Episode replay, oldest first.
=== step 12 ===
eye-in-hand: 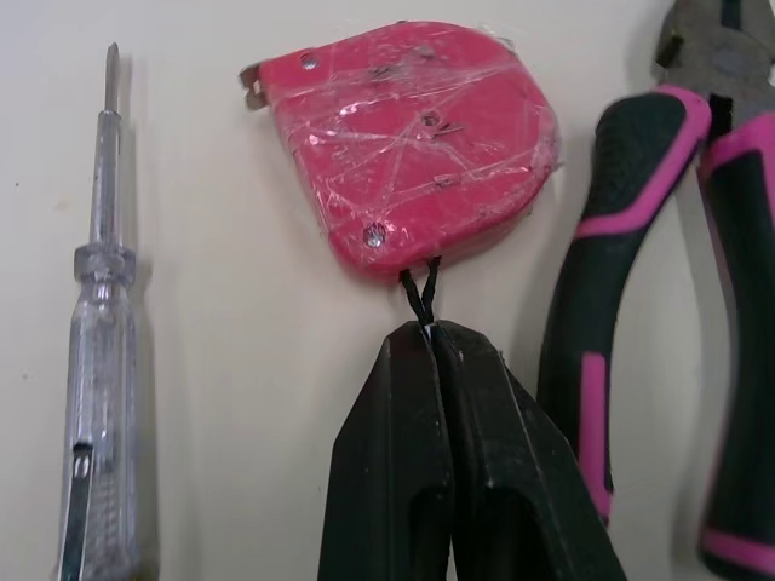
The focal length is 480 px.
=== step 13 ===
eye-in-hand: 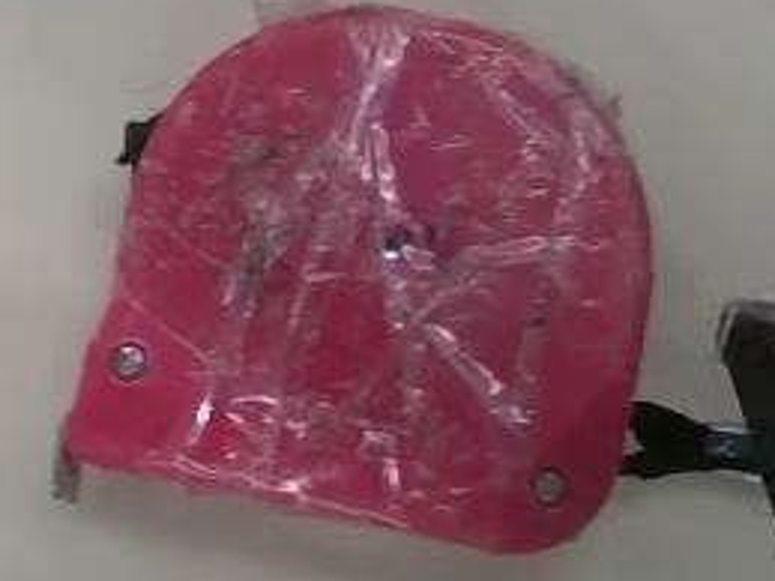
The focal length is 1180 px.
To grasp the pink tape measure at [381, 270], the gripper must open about 6 centimeters.
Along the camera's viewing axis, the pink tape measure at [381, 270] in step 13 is 13 centimeters out.
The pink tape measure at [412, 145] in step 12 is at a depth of 10 centimeters.
